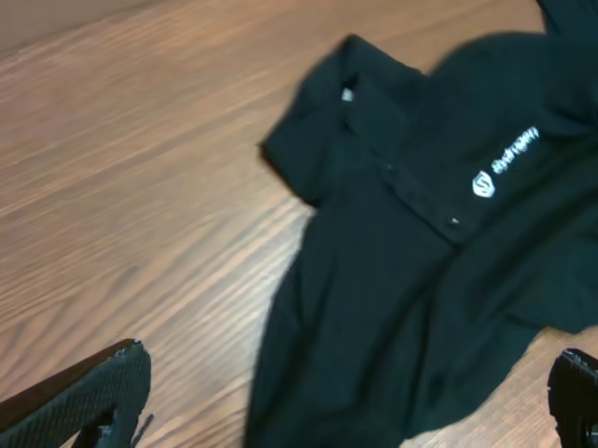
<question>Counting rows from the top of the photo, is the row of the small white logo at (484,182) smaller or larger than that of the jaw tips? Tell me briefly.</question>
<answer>The row number is smaller for the small white logo at (484,182).</answer>
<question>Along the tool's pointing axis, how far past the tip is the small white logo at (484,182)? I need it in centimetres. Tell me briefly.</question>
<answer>Around 29.7 centimeters forward.</answer>
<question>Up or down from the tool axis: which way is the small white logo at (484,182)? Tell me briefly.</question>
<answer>Move the gripper down.</answer>
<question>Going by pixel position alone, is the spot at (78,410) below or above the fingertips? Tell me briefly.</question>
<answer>The spot at (78,410) appears below the fingertips in the picture.</answer>
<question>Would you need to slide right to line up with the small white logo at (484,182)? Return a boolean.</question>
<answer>True</answer>
